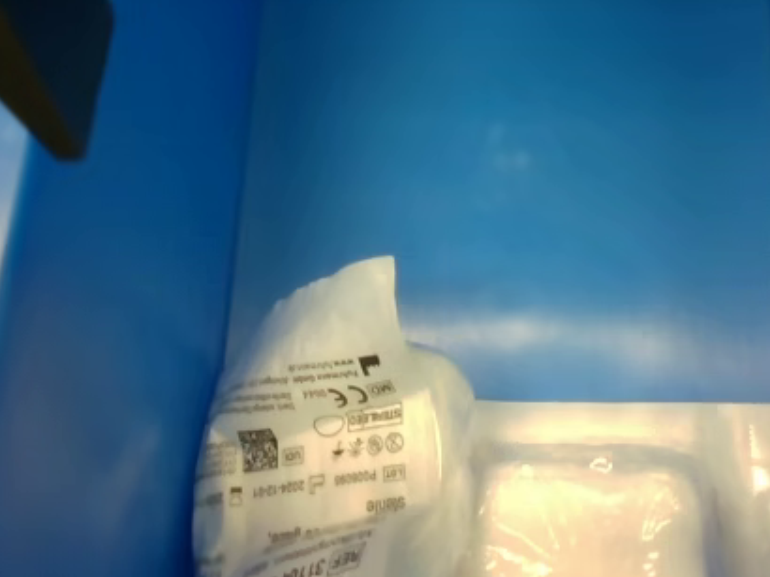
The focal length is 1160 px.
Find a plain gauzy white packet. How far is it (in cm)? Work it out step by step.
Position in the image: (335, 487)
Endpoints: (207, 431), (468, 431)
Size in pixels = 468 − 207 = 261 px
True size ≈ 5.0 cm
Depth = focal length × true size / size in pixels = 1160 × 5.0 / 261 = 22.2 cm
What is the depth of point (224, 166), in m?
0.26
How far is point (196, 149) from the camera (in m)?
0.23
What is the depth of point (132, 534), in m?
0.20
